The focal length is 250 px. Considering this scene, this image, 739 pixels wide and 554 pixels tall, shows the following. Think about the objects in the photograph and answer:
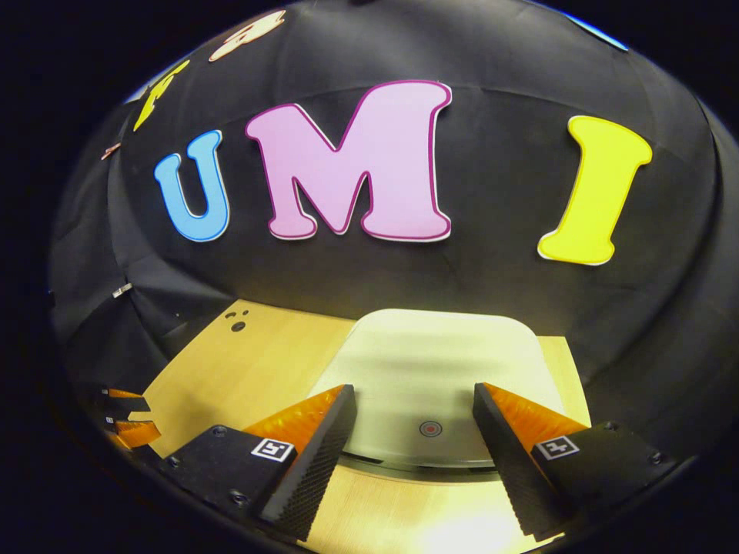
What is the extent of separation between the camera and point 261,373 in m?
0.539

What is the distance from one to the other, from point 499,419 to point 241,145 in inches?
21.60

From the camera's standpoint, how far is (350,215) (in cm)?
40.3

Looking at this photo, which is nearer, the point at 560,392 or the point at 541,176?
the point at 541,176

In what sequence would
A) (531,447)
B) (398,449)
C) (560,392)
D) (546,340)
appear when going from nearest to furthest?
(531,447), (398,449), (560,392), (546,340)

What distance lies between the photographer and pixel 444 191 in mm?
328

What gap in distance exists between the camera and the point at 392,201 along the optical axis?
1.195ft

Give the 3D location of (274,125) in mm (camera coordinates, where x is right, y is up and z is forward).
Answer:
(-175, 288, 319)

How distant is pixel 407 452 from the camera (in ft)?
0.375

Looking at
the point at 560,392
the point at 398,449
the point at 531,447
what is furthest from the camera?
the point at 560,392

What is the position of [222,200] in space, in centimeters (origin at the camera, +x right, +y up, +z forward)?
(-33.0, 18.9, 45.0)

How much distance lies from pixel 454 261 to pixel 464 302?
4.56 inches

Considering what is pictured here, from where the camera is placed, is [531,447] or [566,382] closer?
[531,447]

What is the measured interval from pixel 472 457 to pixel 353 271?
0.436 metres

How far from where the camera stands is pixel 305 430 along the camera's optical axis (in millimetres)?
88

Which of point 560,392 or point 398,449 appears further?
point 560,392

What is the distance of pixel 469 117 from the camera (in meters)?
0.242

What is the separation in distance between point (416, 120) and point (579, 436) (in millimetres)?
383

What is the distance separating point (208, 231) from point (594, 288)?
0.880 metres

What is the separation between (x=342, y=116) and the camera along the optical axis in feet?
0.956

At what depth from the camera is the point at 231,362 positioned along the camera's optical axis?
0.580 metres

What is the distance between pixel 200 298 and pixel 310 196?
72.9 cm

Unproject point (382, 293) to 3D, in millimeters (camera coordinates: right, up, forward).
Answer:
(29, -40, 533)
